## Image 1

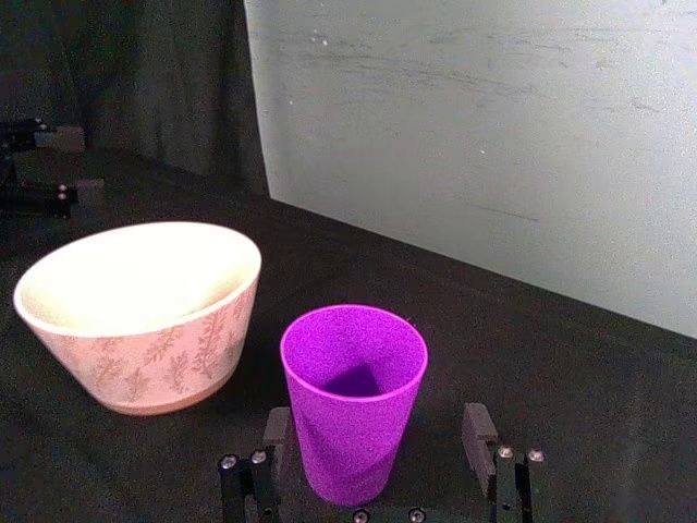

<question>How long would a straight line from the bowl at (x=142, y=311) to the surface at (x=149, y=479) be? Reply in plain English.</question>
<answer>Straight line: 12.6 centimetres.</answer>
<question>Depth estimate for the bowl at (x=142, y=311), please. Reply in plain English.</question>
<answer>Approximately 31.3 centimetres.</answer>
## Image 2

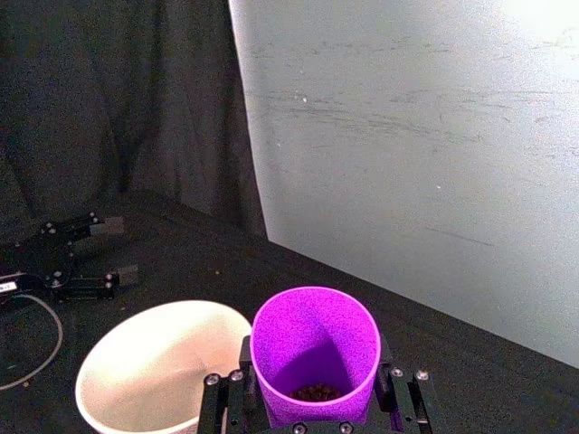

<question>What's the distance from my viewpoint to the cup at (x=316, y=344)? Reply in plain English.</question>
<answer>Its depth is about 16.8 centimetres.</answer>
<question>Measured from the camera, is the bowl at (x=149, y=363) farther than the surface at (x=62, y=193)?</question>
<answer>nope</answer>
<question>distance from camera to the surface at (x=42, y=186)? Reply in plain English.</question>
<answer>Maybe 76.5 centimetres.</answer>
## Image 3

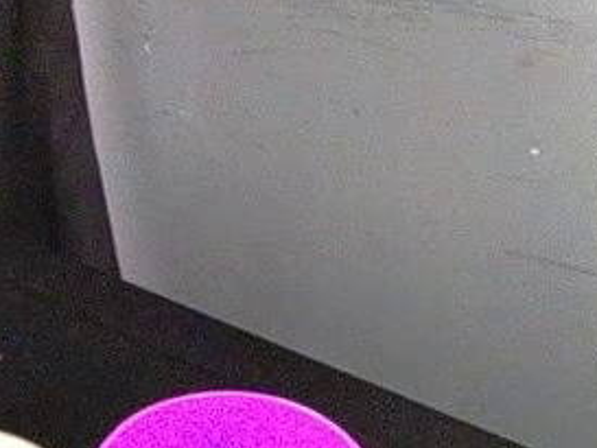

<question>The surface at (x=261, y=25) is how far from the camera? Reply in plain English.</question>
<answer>81.4 centimetres or so.</answer>
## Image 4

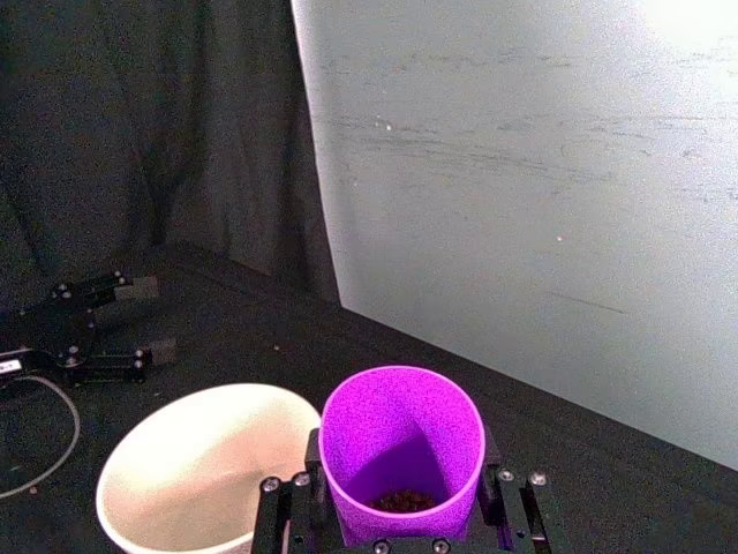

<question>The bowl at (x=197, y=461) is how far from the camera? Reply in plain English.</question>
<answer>Depth: 33.0 centimetres.</answer>
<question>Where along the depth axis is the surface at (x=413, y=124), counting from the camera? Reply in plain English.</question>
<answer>Roughly 77.9 centimetres.</answer>
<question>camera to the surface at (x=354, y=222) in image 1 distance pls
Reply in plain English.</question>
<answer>Depth: 89.9 centimetres.</answer>
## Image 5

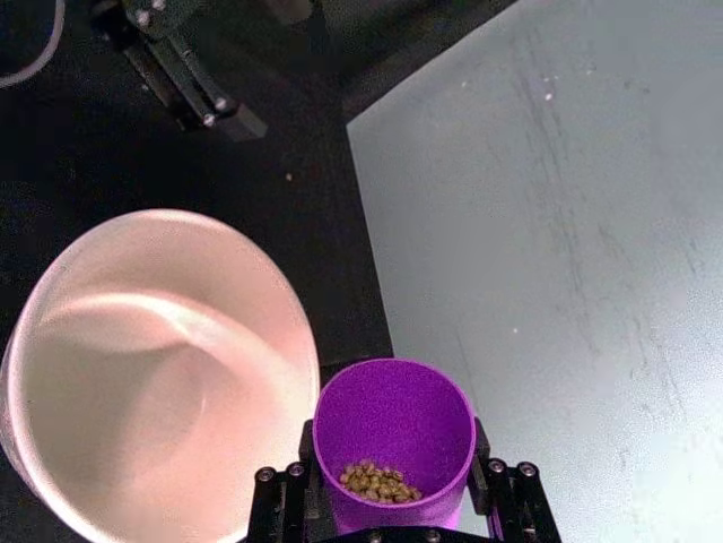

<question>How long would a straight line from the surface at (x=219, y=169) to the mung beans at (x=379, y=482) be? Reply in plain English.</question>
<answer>Approximately 25.1 centimetres.</answer>
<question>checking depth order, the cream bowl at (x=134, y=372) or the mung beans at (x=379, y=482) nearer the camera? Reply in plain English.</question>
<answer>The mung beans are closest.</answer>
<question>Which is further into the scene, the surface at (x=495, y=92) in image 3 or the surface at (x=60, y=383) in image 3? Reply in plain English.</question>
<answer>That's the surface at (x=495, y=92) in image 3.</answer>
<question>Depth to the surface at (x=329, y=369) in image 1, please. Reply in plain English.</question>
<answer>The depth is 22.7 centimetres.</answer>
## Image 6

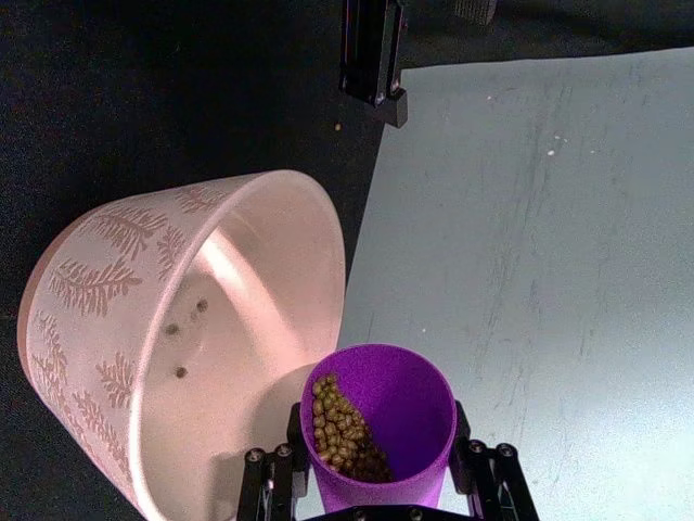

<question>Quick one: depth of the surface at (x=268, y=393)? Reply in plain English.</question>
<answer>Around 21.5 centimetres.</answer>
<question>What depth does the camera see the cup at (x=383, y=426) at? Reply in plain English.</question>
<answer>Roughly 16.8 centimetres from the viewpoint.</answer>
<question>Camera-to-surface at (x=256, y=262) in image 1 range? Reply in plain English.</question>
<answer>Somewhere near 27.4 centimetres.</answer>
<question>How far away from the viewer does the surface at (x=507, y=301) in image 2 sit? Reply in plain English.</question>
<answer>Around 67.1 centimetres.</answer>
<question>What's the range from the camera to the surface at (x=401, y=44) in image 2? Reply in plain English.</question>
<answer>Looks like 63.5 centimetres.</answer>
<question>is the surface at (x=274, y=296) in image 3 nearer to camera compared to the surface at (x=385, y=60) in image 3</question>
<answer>nope</answer>
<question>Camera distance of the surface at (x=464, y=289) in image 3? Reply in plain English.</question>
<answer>That's 79.5 centimetres.</answer>
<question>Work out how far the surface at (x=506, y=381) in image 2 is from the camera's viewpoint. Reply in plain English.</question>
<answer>The camera is 33.6 centimetres from the surface at (x=506, y=381) in image 2.</answer>
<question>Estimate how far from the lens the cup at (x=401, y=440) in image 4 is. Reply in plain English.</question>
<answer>The camera is 16.8 centimetres from the cup at (x=401, y=440) in image 4.</answer>
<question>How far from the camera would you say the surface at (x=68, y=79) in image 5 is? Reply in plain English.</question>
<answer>It's 25.6 centimetres away.</answer>
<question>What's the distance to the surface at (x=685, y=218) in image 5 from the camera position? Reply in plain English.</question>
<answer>Roughly 56.4 centimetres from the viewpoint.</answer>
